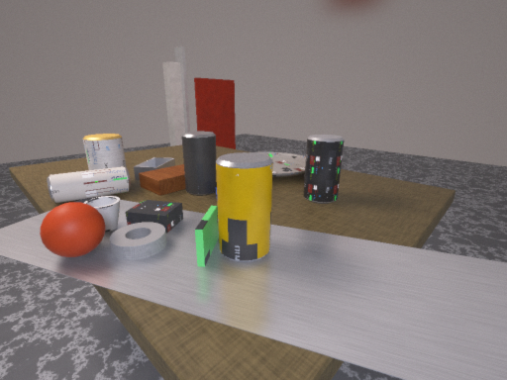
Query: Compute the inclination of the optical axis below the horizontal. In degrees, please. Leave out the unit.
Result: 19
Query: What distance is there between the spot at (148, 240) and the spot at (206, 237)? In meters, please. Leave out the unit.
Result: 0.08
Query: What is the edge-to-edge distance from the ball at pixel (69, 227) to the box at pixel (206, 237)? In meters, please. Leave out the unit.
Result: 0.12
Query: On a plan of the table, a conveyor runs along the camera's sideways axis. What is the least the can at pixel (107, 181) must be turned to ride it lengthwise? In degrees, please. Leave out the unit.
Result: 32
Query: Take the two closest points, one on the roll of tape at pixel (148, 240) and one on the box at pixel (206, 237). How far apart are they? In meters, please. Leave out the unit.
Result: 0.06
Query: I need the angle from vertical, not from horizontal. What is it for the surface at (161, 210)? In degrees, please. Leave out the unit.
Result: 89
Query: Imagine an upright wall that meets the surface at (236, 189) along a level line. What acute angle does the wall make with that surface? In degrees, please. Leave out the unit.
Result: 0
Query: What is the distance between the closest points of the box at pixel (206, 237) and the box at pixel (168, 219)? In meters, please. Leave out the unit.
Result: 0.07
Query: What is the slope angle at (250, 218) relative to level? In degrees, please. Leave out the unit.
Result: 90
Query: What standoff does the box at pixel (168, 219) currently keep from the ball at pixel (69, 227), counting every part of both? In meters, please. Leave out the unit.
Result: 0.04
